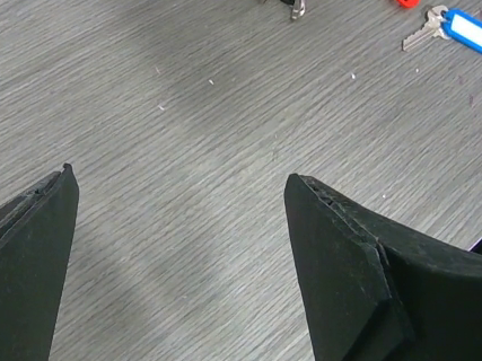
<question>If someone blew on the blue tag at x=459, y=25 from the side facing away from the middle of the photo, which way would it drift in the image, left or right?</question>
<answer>Left</answer>
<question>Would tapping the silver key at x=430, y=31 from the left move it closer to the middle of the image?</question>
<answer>No</answer>
